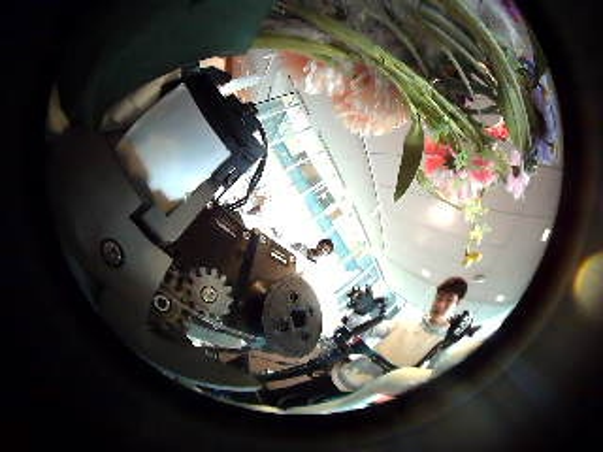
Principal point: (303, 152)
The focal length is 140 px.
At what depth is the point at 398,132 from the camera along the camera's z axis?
1.50 meters

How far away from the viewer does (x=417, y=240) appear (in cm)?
171.0

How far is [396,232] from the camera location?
214.2 cm

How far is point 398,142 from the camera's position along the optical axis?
1.55 metres

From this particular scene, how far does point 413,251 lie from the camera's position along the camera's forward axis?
184.2cm

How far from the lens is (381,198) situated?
88.28 inches
